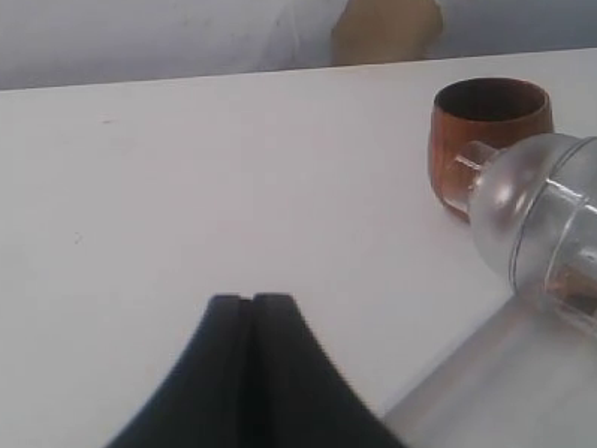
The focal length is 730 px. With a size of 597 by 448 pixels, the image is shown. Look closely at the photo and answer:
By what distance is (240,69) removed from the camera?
0.75 metres

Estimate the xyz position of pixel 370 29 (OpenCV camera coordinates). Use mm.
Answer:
(72, -195, 730)

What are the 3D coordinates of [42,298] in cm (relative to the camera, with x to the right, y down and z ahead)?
(-15.4, 4.5, 44.1)

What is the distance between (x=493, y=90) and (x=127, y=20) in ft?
1.29

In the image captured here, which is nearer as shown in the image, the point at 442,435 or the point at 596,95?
the point at 442,435

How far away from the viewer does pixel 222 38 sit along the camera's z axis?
0.73 metres

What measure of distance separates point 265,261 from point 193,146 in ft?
0.58

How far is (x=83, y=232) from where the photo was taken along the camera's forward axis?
498 millimetres

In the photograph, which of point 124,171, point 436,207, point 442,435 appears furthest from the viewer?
point 124,171

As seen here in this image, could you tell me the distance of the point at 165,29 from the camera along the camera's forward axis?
0.72m

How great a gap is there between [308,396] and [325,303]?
1.096ft

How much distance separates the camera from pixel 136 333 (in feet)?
1.34

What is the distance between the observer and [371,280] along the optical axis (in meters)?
0.43

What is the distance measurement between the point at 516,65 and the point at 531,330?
0.36m

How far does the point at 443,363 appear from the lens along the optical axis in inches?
14.81

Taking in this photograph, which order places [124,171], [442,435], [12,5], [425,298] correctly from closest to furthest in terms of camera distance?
[442,435]
[425,298]
[124,171]
[12,5]

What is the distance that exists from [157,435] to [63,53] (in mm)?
716

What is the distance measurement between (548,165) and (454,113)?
0.15 metres

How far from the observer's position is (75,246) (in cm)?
48.4

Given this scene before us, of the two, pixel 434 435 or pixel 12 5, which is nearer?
pixel 434 435

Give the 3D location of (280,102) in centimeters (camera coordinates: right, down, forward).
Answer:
(-1.6, -10.9, 65.7)

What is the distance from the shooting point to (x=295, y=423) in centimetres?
8.2

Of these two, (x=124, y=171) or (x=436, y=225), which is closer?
(x=436, y=225)
